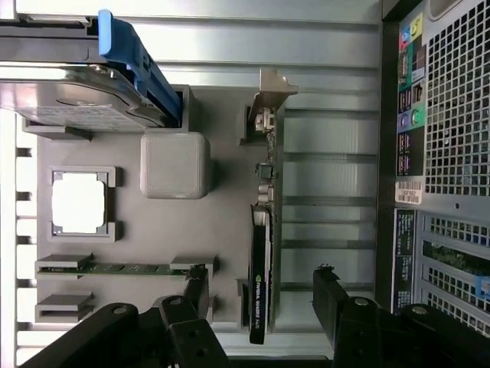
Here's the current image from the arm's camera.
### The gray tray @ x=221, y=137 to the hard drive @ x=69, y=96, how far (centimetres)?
My estimate is 13.9cm.

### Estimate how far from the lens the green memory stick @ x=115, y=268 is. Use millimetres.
Close to 251mm.

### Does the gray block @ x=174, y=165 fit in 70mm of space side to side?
yes

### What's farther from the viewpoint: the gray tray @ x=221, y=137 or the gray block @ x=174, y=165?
The gray tray.

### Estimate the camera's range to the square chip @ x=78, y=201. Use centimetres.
I'd say 25.0cm.

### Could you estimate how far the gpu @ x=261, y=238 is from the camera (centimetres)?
About 19.4cm.

